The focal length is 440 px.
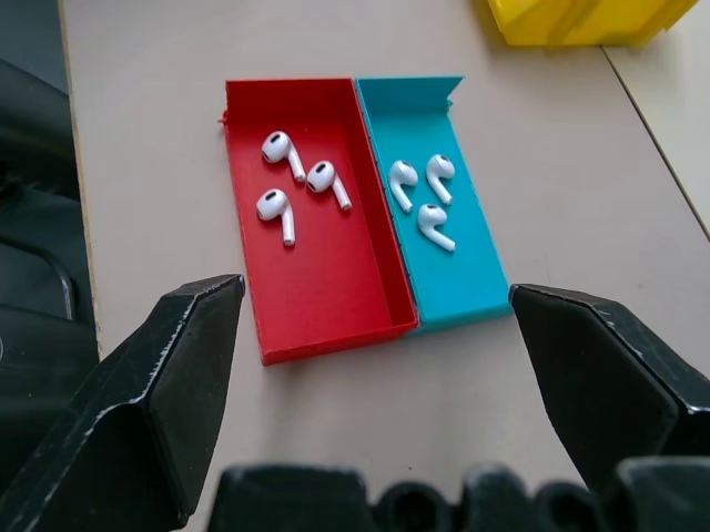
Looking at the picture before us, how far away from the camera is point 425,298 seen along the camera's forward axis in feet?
0.794

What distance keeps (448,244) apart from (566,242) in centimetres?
8.7

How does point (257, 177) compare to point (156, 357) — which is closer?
point (156, 357)

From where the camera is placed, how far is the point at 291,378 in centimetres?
21.2

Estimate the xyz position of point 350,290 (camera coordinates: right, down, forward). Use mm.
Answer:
(0, 14, 234)

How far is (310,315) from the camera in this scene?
8.82 inches

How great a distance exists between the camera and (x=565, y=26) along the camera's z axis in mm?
321

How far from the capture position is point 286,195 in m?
0.246

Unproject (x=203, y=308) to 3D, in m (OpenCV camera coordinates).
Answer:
(-0.025, 0.008, 0.075)

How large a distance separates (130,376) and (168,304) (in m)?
0.017

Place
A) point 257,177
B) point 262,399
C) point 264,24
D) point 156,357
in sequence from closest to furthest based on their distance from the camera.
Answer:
1. point 156,357
2. point 262,399
3. point 257,177
4. point 264,24

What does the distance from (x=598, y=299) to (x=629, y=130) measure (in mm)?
332

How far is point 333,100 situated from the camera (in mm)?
258

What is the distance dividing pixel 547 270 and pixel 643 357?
21.9cm

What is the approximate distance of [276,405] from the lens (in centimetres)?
20.6

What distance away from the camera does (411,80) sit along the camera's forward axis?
0.263 meters

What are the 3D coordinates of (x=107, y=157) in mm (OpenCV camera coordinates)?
(-132, -58, 235)

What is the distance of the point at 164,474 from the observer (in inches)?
2.45

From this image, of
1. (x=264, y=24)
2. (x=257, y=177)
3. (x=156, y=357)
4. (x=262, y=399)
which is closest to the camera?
(x=156, y=357)

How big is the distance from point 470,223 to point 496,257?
0.084 feet

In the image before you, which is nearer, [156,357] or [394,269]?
[156,357]

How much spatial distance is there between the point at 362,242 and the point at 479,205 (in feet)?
0.268

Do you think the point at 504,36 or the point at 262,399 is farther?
the point at 504,36
